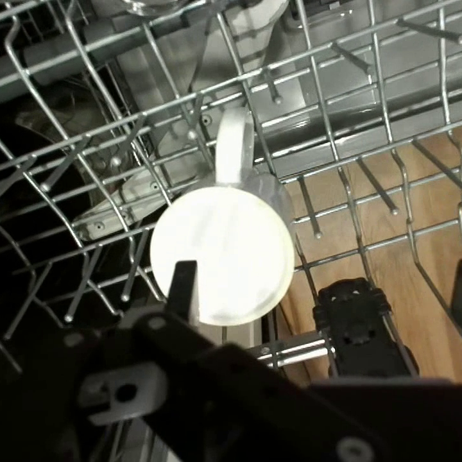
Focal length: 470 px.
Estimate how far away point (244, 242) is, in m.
0.254
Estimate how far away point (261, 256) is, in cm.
25.5
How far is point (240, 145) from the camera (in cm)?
25.7
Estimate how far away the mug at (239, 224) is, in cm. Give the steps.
Actual size ≈ 6.9 cm
Edge pixels: (186, 192), (295, 259)
Size in pixels = √((295 - 186)² + (259 - 192)²) = 128 px
Depth = focal length × actual size / size in pixels = 470 × 6.9 / 128 = 25.3 cm
